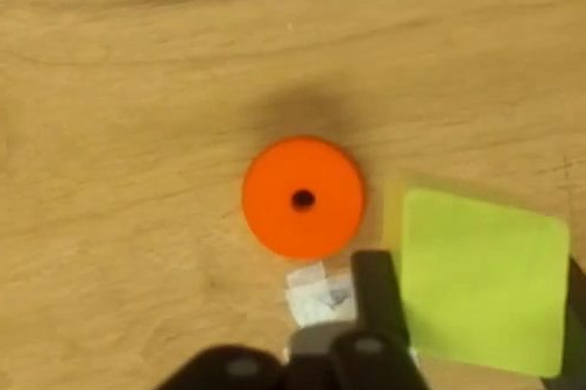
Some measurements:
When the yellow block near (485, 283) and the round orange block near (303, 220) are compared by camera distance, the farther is the round orange block.
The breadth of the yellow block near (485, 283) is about 30 mm.
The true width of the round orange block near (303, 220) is 38 mm.
